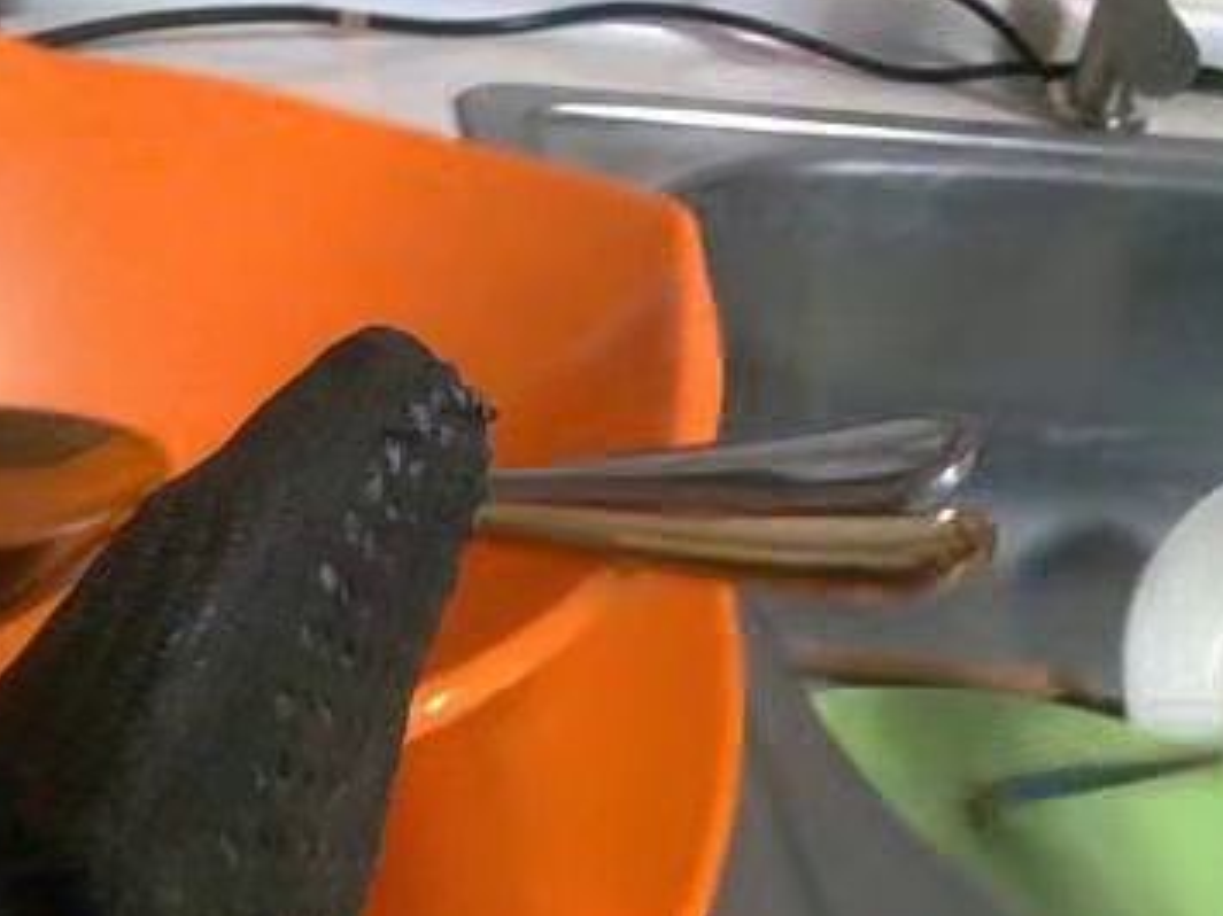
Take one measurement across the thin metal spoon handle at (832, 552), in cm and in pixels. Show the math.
Physical size ≈ 5.1 cm
Edge pixels: (573, 549), (989, 555)
Size in the image = √((989 - 573)² + (555 - 549)²) = 416 px
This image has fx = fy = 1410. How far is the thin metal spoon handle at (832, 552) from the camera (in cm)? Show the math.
Distance = focal length × physical size / size in the image = 1410 × 5.1 / 416 = 17.3 cm
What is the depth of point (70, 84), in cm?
26.8
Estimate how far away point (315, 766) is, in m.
0.071
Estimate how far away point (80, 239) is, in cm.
25.9
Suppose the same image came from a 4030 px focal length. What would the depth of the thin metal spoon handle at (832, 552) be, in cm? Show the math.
Distance = focal length × physical size / size in the image = 4030 × 5.1 / 416 = 49.4 cm
